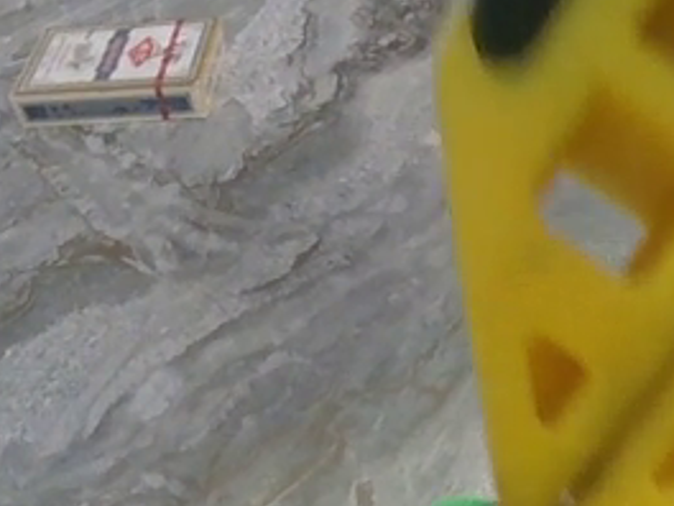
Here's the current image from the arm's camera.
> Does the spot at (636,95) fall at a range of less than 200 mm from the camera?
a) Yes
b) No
a)
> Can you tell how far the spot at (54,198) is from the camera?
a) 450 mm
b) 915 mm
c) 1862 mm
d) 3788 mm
a)
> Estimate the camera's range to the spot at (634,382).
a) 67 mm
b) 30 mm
a)
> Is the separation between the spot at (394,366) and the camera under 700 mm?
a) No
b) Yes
b)
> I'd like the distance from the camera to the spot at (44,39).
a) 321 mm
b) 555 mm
b)
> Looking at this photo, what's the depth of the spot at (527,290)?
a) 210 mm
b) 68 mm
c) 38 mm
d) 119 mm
b)
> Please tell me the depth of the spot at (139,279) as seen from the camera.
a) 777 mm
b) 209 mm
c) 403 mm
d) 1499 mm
c)
